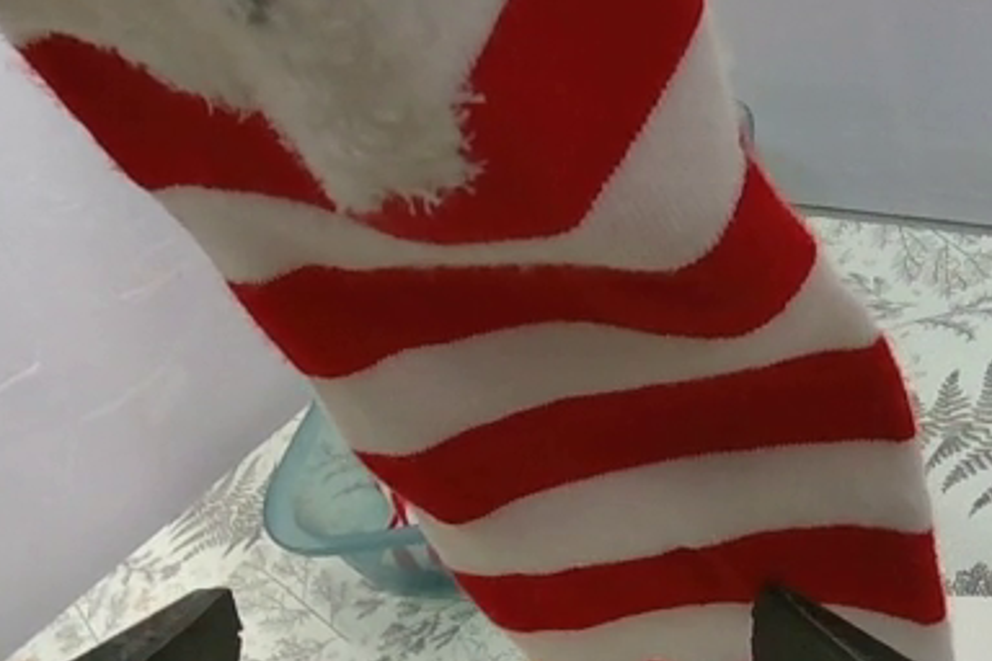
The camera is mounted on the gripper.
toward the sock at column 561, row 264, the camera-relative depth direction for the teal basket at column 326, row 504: closer
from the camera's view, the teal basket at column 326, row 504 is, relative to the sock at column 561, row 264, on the left.
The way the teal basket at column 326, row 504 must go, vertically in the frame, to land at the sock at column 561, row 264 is up.
